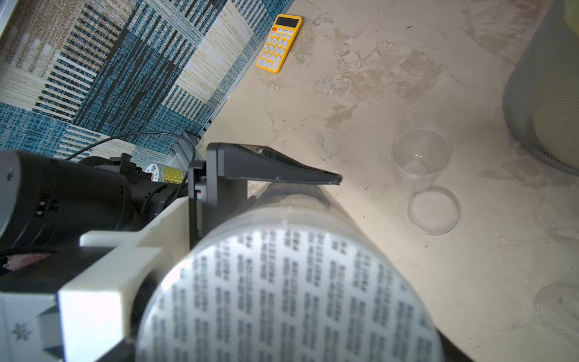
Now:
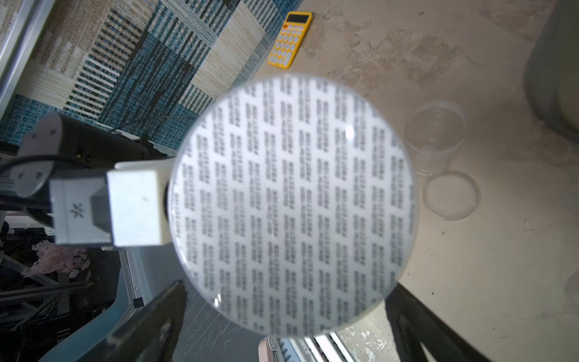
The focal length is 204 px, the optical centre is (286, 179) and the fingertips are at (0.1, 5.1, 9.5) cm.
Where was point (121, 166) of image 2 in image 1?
[88, 241]
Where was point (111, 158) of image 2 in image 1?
[84, 197]
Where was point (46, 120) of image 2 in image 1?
[3, 158]
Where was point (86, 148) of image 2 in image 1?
[52, 193]
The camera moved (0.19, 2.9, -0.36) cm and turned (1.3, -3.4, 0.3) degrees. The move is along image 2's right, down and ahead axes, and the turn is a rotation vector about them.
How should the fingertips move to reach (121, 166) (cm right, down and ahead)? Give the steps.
Match in image 1: (88, 241)
Lens distortion: small
Without the rotation = (88, 241) rotated by (-1.3, 3.4, -0.3) degrees = (109, 244)
Parallax in y = 244 - 166 = 78 px
Pixels from centre = 244 - 179 = 65 px
Depth = (focal length × move down - pixels from centre × move ahead) / parallax = (204 × 2.9 - 65 × (-0.36)) / 78 = (591.6 - (-23.4)) / 78 = 615 / 78 = 7.9 cm
Right of the camera = (x - centre x) × depth / focal length = (121 - 286) × 7.9 / 204 = -6.4 cm
Down from the camera = (y - centre y) × depth / focal length = (166 - 179) × 7.9 / 204 = -0.5 cm
From the fingertips = (right, down, depth) - fingertips = (-6.4, -0.5, 7.9) - (0.1, 5.1, 9.5) = (-6.5, -5.6, -1.6) cm
Between the fingers? no
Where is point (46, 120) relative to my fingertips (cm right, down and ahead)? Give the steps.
Match in image 1: (3, 158)
Lens distortion: small
Without the rotation = (3, 158) rotated by (-1.3, 3.4, -0.3) degrees = (36, 165)
Parallax in y = 165 - 120 = 45 px
Pixels from centre = 165 - 179 = -14 px
Depth = (focal length × move down - pixels from centre × move ahead) / parallax = (204 × 2.9 - (-14) × (-0.36)) / 45 = (591.6 - 5.04) / 45 = 586.56 / 45 = 13.0 cm
Right of the camera ≈ -15.4 cm
Down from the camera ≈ -3.5 cm
From the fingertips = (right, down, depth) - fingertips = (-15.4, -3.5, 13.0) - (0.1, 5.1, 9.5) = (-15.5, -8.6, 3.5) cm
Between the fingers? no
